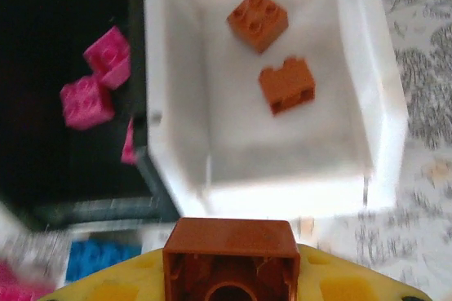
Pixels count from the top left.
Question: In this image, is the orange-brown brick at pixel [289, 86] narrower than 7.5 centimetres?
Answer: yep

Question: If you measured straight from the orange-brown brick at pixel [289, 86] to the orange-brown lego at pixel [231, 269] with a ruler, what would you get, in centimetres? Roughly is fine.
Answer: They're about 14 centimetres apart.

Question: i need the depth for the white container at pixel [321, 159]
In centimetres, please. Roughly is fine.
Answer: 21 centimetres.

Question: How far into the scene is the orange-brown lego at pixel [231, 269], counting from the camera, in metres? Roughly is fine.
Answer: About 0.08 metres from the camera.

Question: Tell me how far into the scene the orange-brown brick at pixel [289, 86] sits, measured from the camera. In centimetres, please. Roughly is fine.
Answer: Depth: 20 centimetres.

